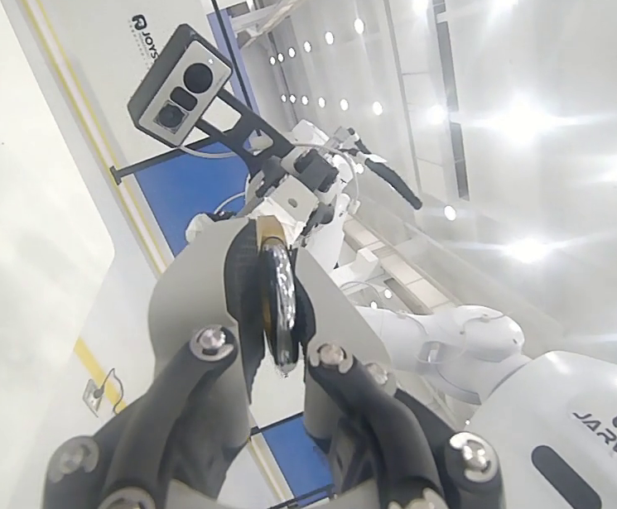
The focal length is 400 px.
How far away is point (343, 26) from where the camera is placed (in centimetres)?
673.7

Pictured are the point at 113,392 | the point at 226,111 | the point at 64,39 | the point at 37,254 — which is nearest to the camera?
the point at 226,111

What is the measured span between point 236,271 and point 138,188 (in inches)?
127.07

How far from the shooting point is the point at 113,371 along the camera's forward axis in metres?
1.807

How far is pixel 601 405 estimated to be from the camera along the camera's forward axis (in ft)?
1.221

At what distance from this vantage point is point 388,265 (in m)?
7.160

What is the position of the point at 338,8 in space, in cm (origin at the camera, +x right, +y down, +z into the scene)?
(50.4, -414.5, 666.0)

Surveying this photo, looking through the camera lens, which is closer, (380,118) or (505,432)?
(505,432)

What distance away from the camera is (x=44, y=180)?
47.7 centimetres

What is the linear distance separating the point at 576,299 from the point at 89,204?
17.948 ft

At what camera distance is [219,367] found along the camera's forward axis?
85 mm

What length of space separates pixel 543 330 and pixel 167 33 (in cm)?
526.1

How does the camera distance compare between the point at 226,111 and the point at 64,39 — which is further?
the point at 64,39

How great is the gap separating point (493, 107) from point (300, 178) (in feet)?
18.128

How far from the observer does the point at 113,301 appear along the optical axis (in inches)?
84.89

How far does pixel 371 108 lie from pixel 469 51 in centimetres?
206.2

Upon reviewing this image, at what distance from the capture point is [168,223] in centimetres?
315.5

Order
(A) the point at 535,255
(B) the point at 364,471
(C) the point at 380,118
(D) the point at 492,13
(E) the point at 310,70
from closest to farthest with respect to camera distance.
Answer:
(B) the point at 364,471 → (D) the point at 492,13 → (A) the point at 535,255 → (C) the point at 380,118 → (E) the point at 310,70

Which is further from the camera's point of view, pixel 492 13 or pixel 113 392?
pixel 492 13

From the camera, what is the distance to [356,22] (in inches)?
253.05

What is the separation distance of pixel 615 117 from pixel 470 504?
4.988m

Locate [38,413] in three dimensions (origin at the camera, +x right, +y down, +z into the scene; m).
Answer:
(-0.234, 0.138, 0.320)

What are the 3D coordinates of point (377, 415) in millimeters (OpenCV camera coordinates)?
(13, 31, 77)
